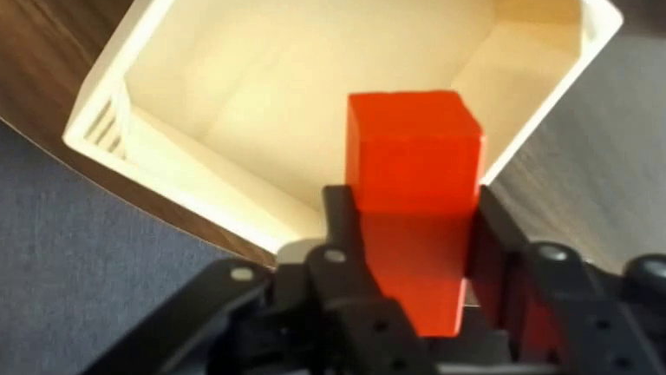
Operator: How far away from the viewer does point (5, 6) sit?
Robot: Approximately 215 mm.
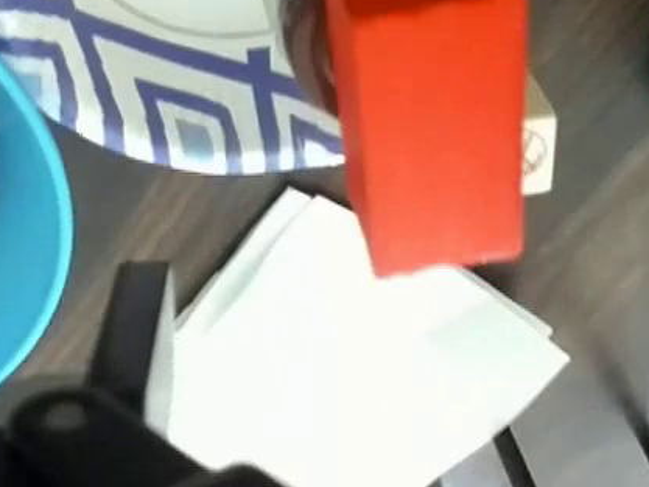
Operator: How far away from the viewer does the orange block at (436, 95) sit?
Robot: Approximately 199 mm.
